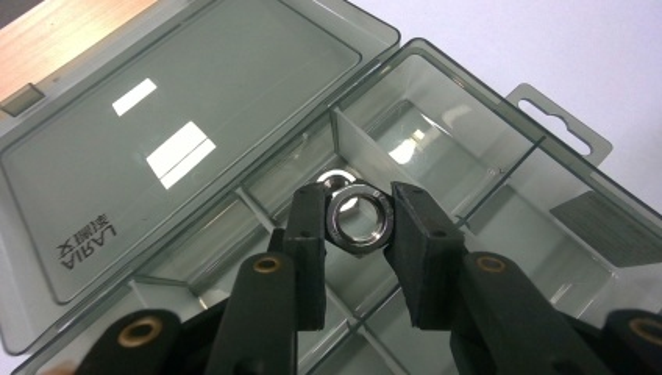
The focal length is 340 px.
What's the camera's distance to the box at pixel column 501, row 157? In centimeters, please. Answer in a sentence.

The distance between the lens and the box at pixel column 501, row 157 is 14.7 centimeters.

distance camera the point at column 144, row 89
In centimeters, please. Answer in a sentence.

Relative to the camera, the point at column 144, row 89 sits at a depth of 18.9 centimeters.

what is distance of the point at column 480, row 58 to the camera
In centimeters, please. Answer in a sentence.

The distance between the lens and the point at column 480, row 58 is 18.4 centimeters.

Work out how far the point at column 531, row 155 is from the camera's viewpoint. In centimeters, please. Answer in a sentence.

The point at column 531, row 155 sits 13.2 centimeters from the camera.

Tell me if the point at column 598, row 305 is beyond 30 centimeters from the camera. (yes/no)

No

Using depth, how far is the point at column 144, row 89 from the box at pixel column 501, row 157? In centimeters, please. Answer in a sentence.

The direct distance between the point at column 144, row 89 and the box at pixel column 501, row 157 works out to 18.9 centimeters.

